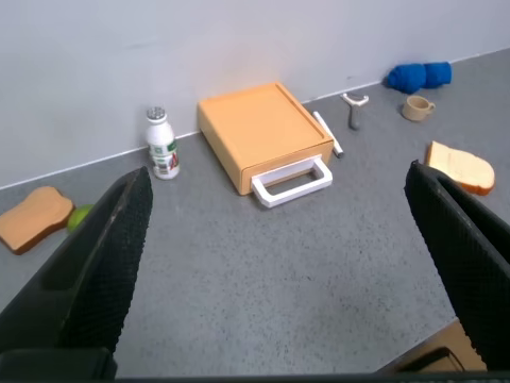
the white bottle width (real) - 46 millimetres
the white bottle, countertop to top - 143 millimetres
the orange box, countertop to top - 79 millimetres
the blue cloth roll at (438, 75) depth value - 884 millimetres
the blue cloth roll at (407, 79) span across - 94 millimetres
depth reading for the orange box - 662 millimetres
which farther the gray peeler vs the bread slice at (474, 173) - the gray peeler
